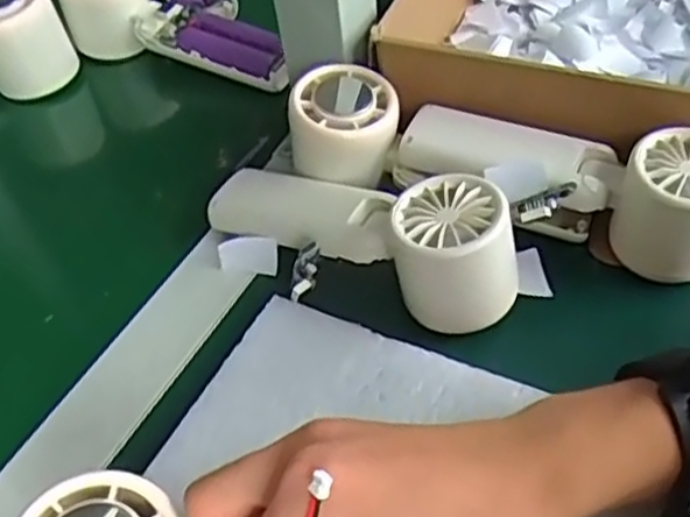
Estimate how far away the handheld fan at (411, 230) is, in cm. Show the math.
Edges: (209, 222), (513, 228)
Physical span ≈ 14.7 cm
Span in pixels = sqrt((513 - 209)^2 + (228 - 222)^2) = 304 px
Focal length ≈ 810 px
Depth = focal length * physical span / span in pixels = 810 * 14.7 / 304 = 39.2 cm
